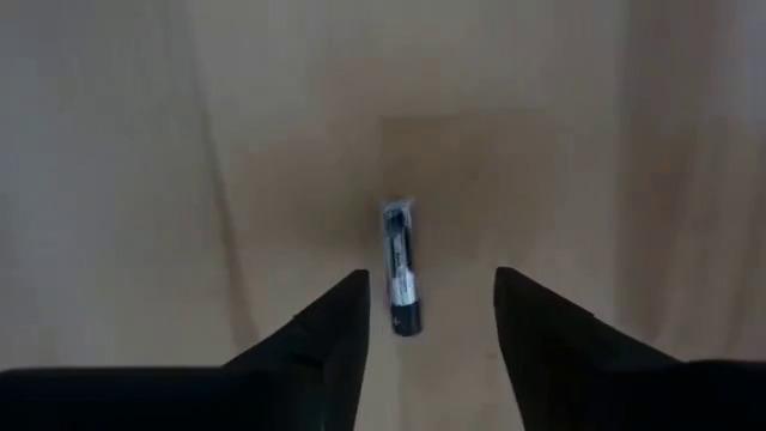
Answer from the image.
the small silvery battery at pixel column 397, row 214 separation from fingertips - 2 cm
